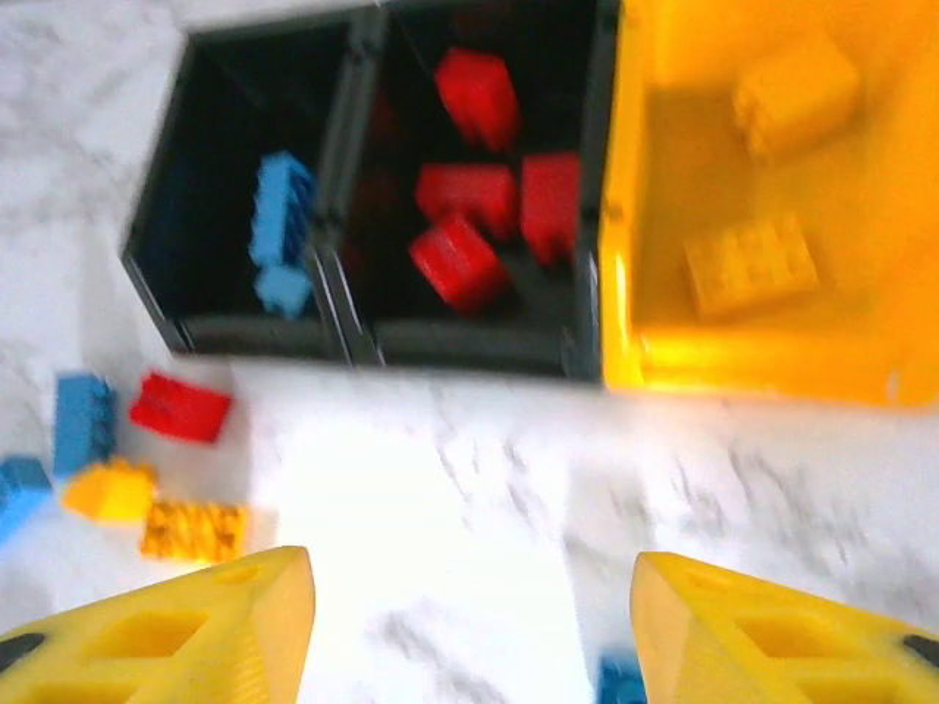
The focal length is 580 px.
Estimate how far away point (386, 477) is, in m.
0.30
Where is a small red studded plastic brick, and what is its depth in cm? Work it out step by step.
Location: (480, 191)
Opposite edges: (418, 202), (517, 202)
Span in the image = 517 − 418 = 99 px
Physical span ≈ 5.0 cm
Depth = focal length × physical span / span in the image = 580 × 5.0 / 99 = 29.3 cm
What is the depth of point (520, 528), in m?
0.27
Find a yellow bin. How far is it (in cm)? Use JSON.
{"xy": [771, 226], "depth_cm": 25.0}
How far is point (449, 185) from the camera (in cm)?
29.3
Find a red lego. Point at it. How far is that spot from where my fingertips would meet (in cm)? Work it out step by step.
Where the fingertips would meet: pixel (472, 579), depth ≈ 9.3 cm
Red lego: pixel (451, 253), depth ≈ 27.4 cm
Ahead = object depth − fingertip depth = 27.4 − 9.3 = 18.1 cm
Right of the fingertips ≈ -0.9 cm
Down from the fingertips ≈ -8.5 cm
Straight-line distance = √(ahead² + right² + down²) = √(18.1² + (-0.9)² + (-8.5)²) = 20.0 cm
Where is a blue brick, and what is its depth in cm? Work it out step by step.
Location: (85, 402)
Opposite edges: (83, 466), (87, 374)
Span in the image = √((87 − 83)² + (466 − 374)²) = 92 px
Physical span ≈ 5.6 cm
Depth = focal length × physical span / span in the image = 580 × 5.6 / 92 = 35.3 cm
